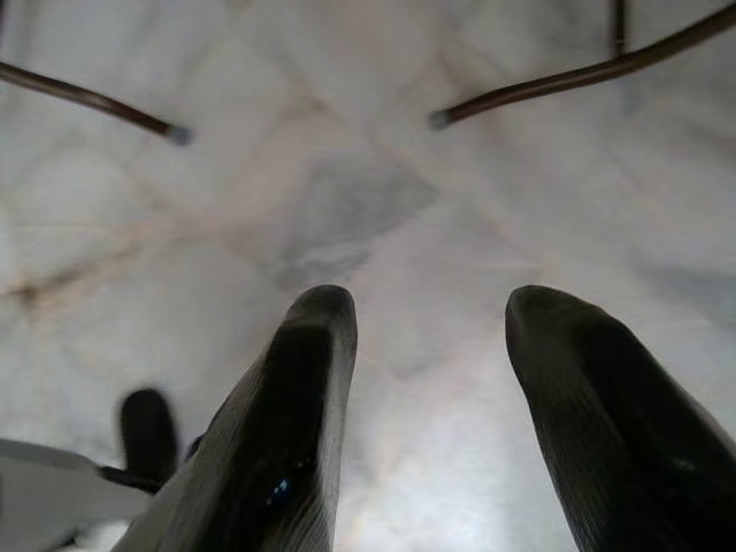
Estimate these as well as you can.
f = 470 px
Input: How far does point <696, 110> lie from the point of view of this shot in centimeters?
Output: 80.4 centimetres
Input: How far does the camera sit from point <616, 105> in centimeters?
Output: 79.2 centimetres
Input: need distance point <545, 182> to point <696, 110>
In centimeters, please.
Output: 32.0 centimetres
